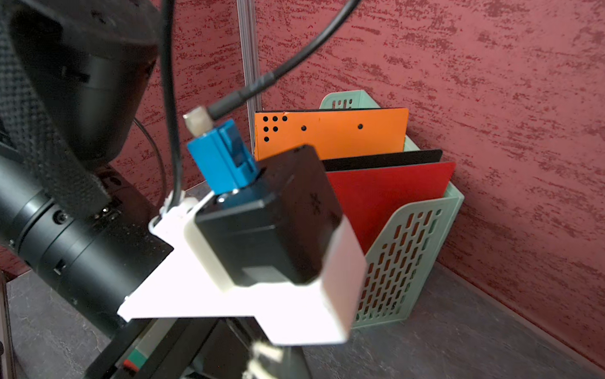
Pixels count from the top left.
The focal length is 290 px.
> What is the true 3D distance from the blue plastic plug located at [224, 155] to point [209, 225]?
1.8 cm
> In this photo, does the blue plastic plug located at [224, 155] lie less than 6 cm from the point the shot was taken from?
nope
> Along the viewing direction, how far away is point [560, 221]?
46.4 cm
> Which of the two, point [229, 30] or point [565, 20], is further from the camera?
point [229, 30]
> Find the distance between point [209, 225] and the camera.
7.4 cm
